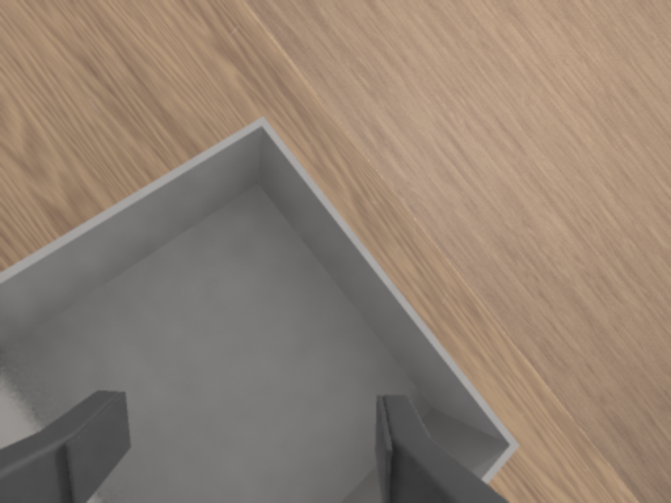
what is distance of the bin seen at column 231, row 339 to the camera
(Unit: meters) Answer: 0.25 metres
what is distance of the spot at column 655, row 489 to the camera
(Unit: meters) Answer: 1.34 metres
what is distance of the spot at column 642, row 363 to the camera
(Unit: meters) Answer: 1.43 metres
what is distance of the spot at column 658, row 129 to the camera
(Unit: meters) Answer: 1.67 metres
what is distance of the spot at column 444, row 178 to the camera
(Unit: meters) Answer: 1.38 metres
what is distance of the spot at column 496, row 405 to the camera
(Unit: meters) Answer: 0.28 metres
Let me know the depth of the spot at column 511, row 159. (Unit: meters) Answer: 1.46 metres
